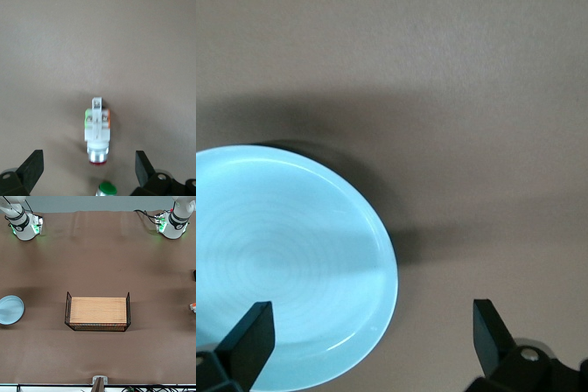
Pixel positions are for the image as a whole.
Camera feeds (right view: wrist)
Fingertips to the plate near column 253, row 256, what's the distance? Measure in inches. Round it. -> 5
